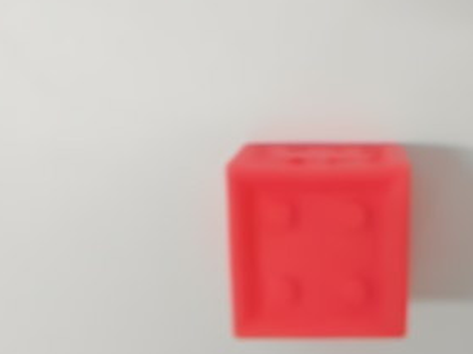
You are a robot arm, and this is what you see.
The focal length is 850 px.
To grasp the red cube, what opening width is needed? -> ~5.3 cm
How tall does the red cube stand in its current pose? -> ~4.9 cm
